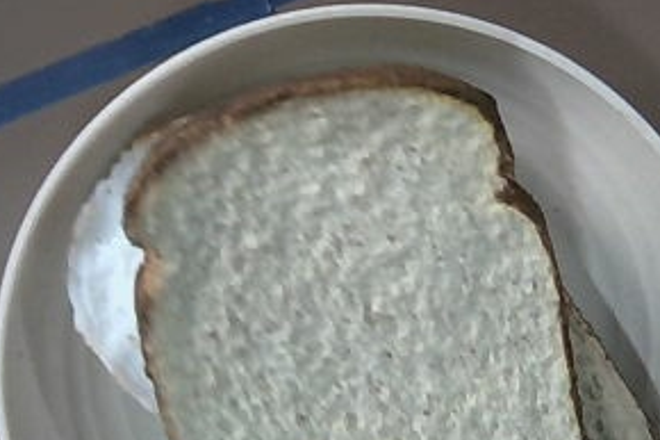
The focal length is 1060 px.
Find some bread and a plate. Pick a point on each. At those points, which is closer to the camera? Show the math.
Bread: pixel (351, 313), depth ≈ 25.3 cm
Plate: pixel (638, 249), depth ≈ 28.7 cm
Comparison: 25.3 < 28.7
Closer to the camera: bread
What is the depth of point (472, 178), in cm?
25.3
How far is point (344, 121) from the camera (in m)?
0.249
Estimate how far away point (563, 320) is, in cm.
26.1
